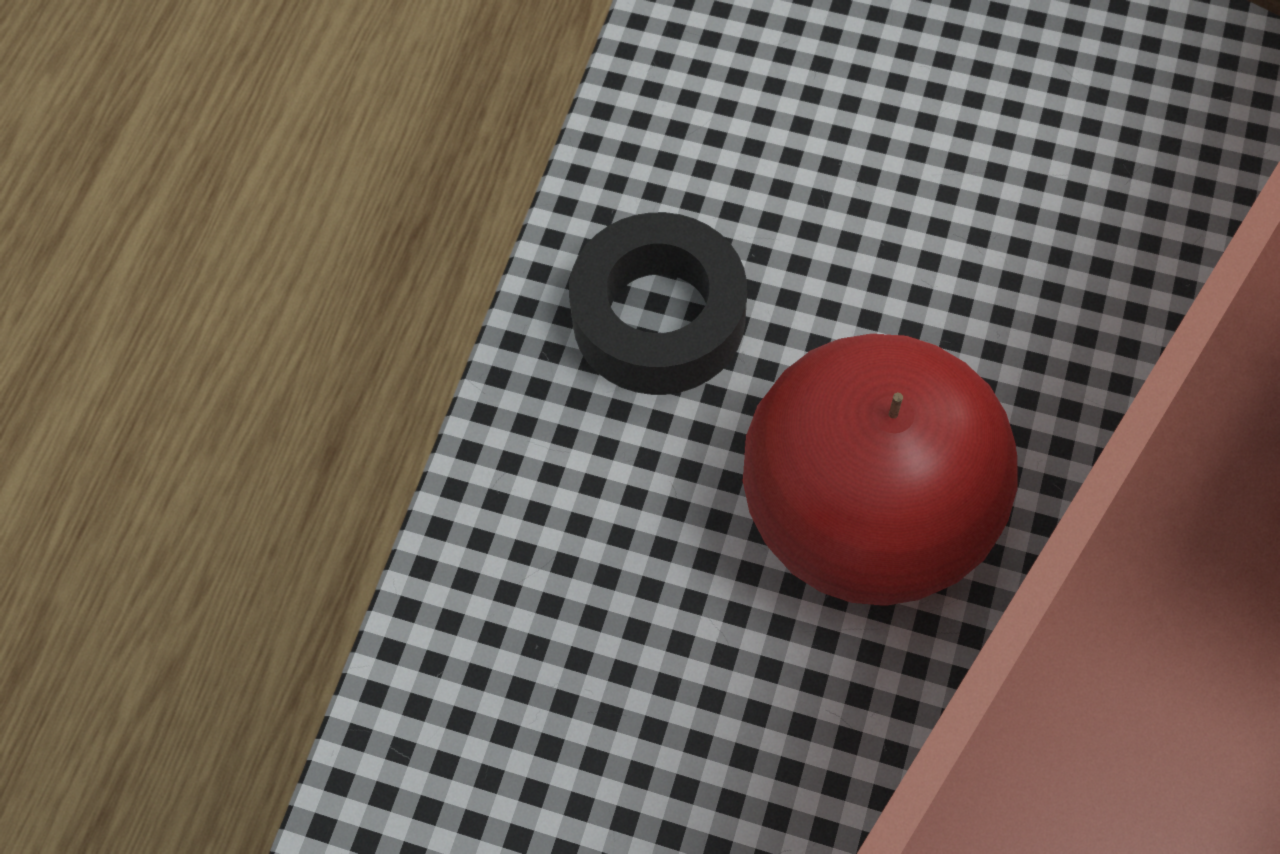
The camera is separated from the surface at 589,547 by 47.4 centimetres.
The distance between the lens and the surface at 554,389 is 49.7 centimetres.
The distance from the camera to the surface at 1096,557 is 46.5 centimetres.
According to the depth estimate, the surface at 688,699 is 45.3 centimetres from the camera.
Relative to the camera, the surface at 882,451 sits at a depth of 40.9 centimetres.
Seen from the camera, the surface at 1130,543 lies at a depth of 46.7 centimetres.
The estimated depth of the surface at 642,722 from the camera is 45.1 centimetres.
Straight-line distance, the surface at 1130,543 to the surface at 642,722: 15.3 centimetres.
